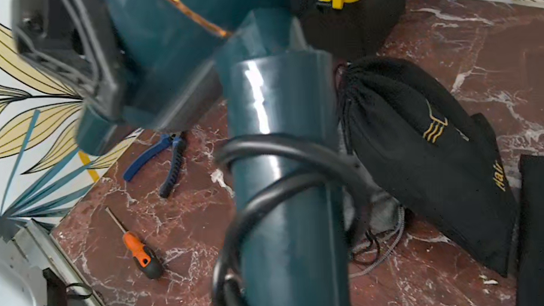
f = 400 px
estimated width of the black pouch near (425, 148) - 11.9 cm.
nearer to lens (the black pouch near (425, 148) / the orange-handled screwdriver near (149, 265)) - The black pouch.
